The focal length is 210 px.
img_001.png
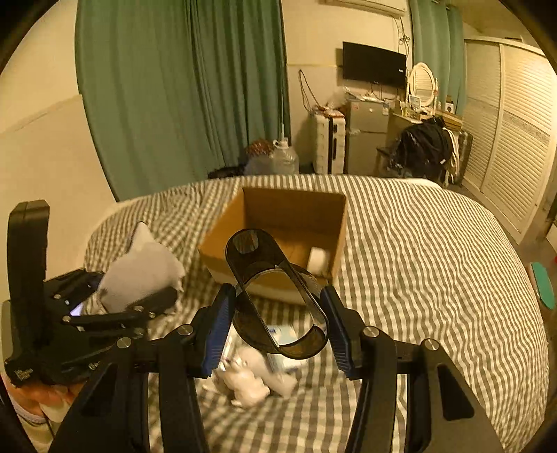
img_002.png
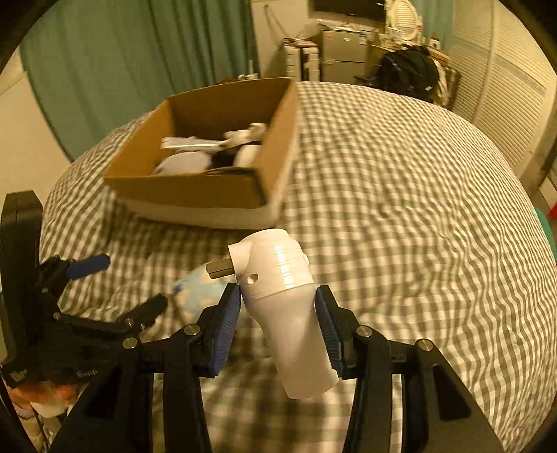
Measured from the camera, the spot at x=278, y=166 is 0.207 metres away.
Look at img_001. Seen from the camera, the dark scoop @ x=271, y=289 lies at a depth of 0.336 metres.
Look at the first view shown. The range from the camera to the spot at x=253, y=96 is 1.748 metres.
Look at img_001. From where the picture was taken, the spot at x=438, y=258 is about 0.381 metres away.
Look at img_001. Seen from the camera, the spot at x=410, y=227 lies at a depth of 0.454 metres.
